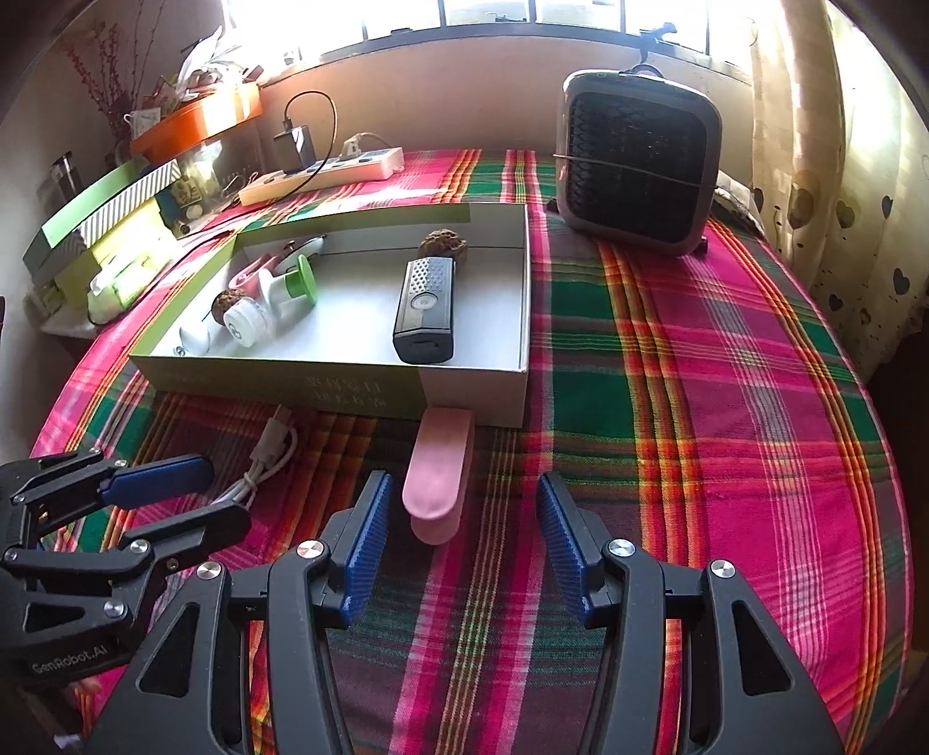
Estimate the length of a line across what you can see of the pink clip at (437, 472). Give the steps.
True size ≈ 4.8 cm
Opposite edges: (424, 543), (450, 408)
Apparent size = sqrt((450 - 424)^2 + (543 - 408)^2) = 137 px
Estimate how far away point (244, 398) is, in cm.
15.9
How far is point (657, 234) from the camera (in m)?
0.205
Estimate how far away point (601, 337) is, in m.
0.174
